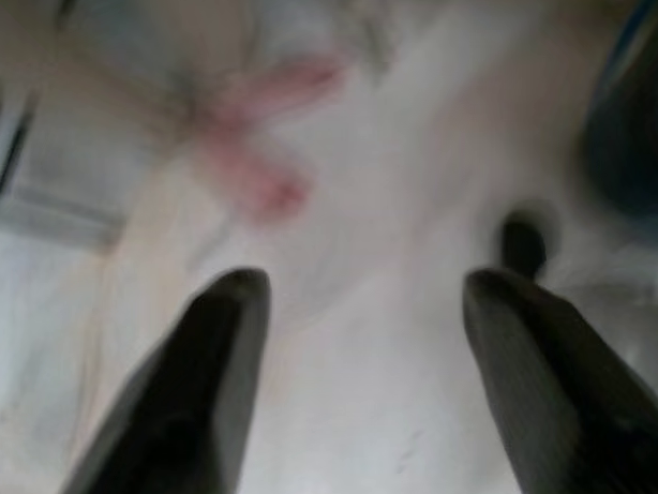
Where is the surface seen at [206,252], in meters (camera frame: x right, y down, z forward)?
(-0.204, 0.008, 0.729)

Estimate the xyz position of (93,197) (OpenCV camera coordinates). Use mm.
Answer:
(-428, -90, 800)

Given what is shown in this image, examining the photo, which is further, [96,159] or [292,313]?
[96,159]

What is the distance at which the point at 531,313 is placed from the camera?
0.073 meters

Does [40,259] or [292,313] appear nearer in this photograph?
[292,313]

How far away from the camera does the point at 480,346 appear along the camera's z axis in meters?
0.095

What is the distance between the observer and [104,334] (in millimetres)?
754

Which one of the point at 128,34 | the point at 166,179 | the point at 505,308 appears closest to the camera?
the point at 505,308

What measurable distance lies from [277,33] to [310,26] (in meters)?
0.062

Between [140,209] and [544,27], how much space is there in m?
0.788

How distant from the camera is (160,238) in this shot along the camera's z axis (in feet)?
2.486

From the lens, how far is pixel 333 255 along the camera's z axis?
26.24 inches

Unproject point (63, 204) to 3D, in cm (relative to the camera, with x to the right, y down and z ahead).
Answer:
(-49.0, -7.9, 81.1)

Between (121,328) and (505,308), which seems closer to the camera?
(505,308)

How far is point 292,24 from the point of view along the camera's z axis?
768mm

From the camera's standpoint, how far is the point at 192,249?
2.419 feet

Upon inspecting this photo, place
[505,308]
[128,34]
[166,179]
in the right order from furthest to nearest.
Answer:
1. [166,179]
2. [128,34]
3. [505,308]

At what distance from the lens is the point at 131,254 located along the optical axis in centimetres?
76.6

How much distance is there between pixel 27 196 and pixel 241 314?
94.0 centimetres

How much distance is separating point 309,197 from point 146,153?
0.323 m

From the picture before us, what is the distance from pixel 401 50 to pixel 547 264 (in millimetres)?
413

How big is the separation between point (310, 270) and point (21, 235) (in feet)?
1.866

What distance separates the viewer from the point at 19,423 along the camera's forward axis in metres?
0.773
